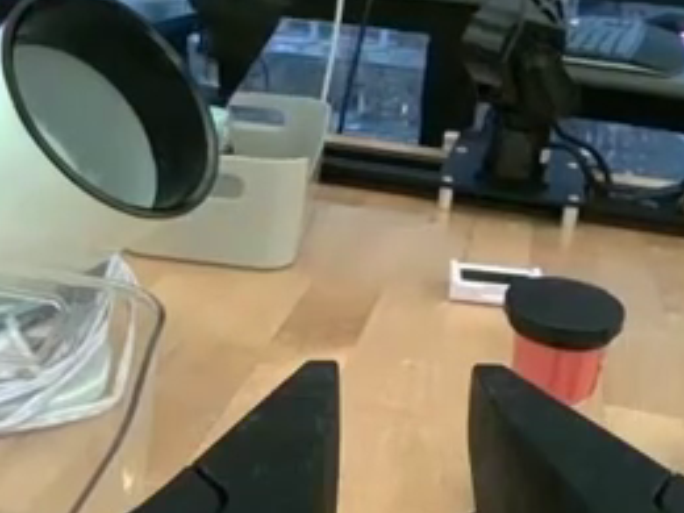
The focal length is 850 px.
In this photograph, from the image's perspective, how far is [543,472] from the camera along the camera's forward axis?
0.078 m

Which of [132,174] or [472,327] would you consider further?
[472,327]

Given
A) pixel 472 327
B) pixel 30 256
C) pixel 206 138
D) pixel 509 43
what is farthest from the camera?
pixel 509 43

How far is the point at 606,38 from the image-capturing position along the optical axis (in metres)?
1.235

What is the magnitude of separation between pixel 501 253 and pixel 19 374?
0.383 metres

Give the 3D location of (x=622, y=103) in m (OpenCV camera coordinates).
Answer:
(0.355, -0.194, 1.090)

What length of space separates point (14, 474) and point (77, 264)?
95mm

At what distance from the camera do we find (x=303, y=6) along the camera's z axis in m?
1.205

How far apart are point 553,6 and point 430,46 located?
479 millimetres

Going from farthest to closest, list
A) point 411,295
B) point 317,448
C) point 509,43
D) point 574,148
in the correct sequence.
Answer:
point 574,148 → point 509,43 → point 411,295 → point 317,448

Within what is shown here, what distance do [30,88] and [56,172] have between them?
0.085 m

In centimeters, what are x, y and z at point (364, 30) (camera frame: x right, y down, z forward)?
(3.0, -31.5, 118.4)

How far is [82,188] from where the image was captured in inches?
12.74

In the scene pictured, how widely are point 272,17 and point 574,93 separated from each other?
0.949 feet

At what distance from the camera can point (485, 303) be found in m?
0.569

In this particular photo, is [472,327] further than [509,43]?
No

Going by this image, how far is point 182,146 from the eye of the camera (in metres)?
0.403

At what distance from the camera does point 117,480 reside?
0.367 meters

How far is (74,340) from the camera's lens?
409 mm

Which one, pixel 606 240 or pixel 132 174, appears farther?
pixel 606 240

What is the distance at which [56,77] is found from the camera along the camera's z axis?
15.47 inches

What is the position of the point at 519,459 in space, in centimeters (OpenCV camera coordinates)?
(1.7, 2.0, 8.4)

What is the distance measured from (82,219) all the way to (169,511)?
0.289m
